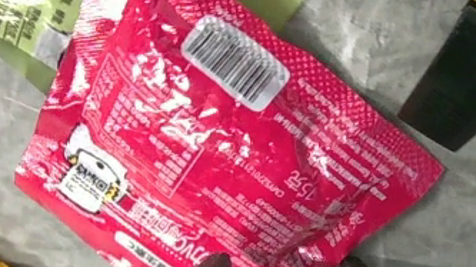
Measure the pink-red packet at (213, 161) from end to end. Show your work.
Real size ≈ 8.2 cm
Endpoints: (72, 44), (336, 263)
Size in the image = √((336 − 72)² + (263 − 44)²) = 343 px
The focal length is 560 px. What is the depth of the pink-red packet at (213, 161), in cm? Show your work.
Distance from the camera = focal length × real size ÷ size in the image = 560 × 8.2 ÷ 343 = 13.4 cm
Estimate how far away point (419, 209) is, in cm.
13.4
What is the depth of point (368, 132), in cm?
12.0
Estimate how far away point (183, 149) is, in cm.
12.7
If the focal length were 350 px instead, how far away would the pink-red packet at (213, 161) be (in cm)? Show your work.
Distance from the camera = focal length × real size ÷ size in the image = 350 × 8.2 ÷ 343 = 8.4 cm
